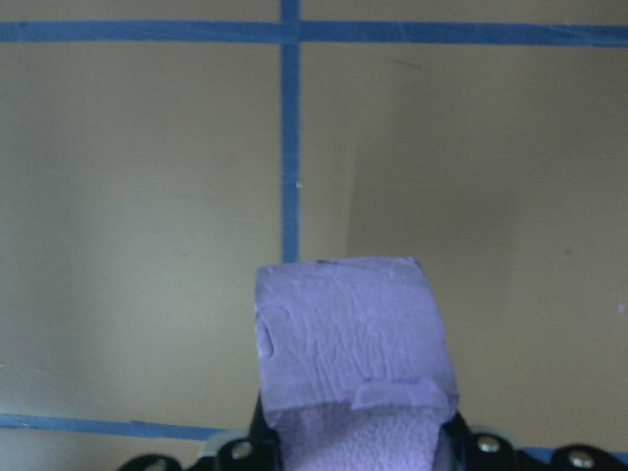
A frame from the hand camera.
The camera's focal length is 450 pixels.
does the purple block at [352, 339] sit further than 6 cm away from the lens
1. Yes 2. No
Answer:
1.
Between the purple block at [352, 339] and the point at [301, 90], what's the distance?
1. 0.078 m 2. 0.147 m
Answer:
2.
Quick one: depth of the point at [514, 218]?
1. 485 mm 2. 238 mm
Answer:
2.
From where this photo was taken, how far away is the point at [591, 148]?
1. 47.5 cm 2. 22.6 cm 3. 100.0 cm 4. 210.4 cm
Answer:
2.
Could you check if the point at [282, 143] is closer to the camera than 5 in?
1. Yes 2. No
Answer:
2.
